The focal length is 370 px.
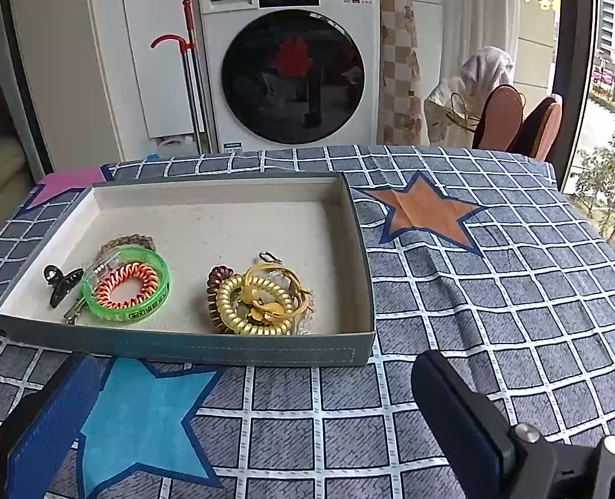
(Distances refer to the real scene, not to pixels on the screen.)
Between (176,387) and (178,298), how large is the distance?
0.08 meters

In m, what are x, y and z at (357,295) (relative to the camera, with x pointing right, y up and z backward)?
(0.038, -0.034, -0.274)

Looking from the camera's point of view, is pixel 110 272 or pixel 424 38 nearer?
pixel 110 272

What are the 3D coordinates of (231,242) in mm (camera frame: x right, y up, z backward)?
(-71, 6, -339)

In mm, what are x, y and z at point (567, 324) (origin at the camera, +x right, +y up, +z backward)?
(228, -63, -258)

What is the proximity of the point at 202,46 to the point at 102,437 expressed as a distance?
1.22 meters

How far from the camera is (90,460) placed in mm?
170

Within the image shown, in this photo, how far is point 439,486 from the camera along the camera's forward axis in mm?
167

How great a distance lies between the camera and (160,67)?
1118mm

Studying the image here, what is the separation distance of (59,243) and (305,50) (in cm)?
107.7

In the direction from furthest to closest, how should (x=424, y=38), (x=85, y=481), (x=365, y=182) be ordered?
(x=424, y=38), (x=365, y=182), (x=85, y=481)

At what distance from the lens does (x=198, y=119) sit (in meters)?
1.05

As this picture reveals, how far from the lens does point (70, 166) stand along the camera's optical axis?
3.223 feet

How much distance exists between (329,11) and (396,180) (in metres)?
0.93

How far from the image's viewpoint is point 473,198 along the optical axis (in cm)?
41.1

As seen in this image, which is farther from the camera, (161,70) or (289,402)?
(161,70)

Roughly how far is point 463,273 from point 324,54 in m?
1.07

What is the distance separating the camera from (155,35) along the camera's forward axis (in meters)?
1.04

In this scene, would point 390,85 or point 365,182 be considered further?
point 390,85

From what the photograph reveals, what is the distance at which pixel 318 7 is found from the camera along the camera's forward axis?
3.401 feet

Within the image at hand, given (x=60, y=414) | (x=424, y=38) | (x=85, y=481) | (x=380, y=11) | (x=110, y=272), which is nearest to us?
(x=60, y=414)

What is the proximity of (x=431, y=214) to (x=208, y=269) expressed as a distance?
9.29 inches

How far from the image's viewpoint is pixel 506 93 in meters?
0.72
